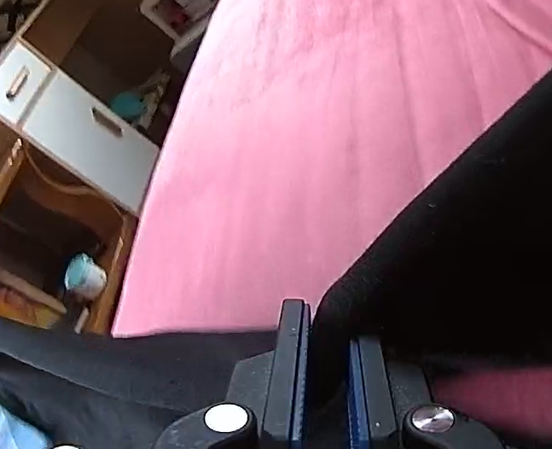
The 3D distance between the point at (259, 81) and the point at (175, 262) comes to 0.2 m.
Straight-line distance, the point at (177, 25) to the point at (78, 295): 1.0 m.
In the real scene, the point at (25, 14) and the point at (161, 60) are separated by 0.6 m, point to point.
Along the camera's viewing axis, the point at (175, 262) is 0.5 m out.
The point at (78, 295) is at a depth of 1.4 m.
